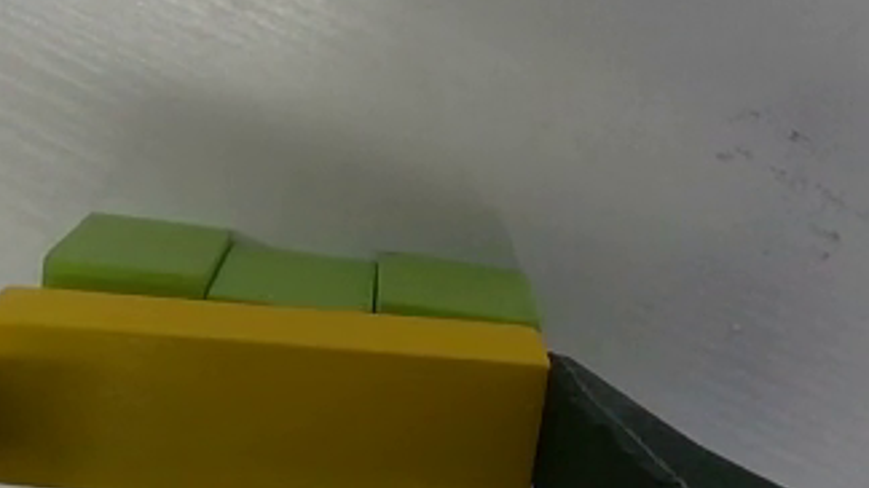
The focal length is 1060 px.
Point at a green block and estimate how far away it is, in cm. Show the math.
Pixel: (116, 253)
Edges: (56, 248), (221, 262)
Apparent span = sqrt((221 - 56)^2 + (262 - 248)^2) = 166 px
Actual span ≈ 2.5 cm
Depth = focal length * actual span / apparent span = 1060 * 2.5 / 166 = 16.0 cm
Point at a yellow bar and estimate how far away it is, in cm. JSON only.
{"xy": [156, 398], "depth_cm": 14.0}
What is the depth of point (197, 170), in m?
0.18
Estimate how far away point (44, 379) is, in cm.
14.0
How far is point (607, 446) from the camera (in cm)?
11.1
